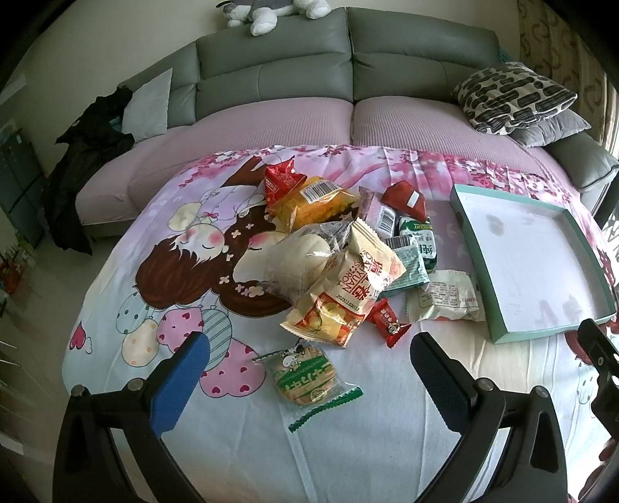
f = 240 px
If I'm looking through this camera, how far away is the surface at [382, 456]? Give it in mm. ~136 millimeters
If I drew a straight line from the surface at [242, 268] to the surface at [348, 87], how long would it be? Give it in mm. ~939 millimeters
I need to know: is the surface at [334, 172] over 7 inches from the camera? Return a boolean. true
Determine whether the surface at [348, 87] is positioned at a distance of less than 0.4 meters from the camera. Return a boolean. false
